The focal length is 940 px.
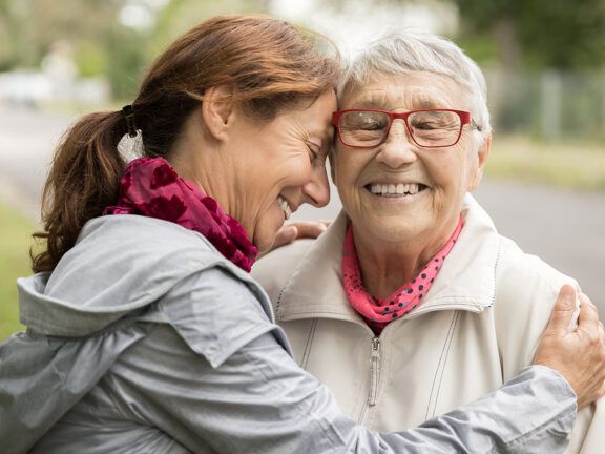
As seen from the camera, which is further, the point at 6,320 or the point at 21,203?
the point at 21,203

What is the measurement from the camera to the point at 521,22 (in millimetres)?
31310

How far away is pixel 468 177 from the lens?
8.44 feet

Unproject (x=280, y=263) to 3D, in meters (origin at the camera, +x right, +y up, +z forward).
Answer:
(-0.07, -0.11, 2.89)

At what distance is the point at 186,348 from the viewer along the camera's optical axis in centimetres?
180

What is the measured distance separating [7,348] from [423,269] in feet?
3.67

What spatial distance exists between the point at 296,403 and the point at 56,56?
56703mm

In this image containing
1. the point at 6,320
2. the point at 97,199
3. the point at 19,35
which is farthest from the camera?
the point at 19,35

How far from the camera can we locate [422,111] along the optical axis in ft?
7.97

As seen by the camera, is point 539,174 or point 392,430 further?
point 539,174

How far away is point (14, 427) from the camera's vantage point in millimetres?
1915

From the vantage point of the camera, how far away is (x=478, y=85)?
250 cm

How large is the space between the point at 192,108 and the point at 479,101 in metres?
0.79

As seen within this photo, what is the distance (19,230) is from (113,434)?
10.5 metres

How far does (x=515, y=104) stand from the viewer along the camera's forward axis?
2532 centimetres

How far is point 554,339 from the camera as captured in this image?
2.26m

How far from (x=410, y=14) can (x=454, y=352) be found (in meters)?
30.0

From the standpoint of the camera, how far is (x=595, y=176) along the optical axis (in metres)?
15.8

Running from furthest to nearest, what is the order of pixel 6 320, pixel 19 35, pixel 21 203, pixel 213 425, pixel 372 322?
pixel 19 35 > pixel 21 203 > pixel 6 320 > pixel 372 322 > pixel 213 425

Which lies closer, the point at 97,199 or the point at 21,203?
the point at 97,199

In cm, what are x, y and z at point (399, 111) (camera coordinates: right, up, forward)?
(25, 30, 245)

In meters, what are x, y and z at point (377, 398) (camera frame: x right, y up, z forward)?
(0.19, -0.45, 2.43)

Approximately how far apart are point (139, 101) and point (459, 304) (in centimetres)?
95
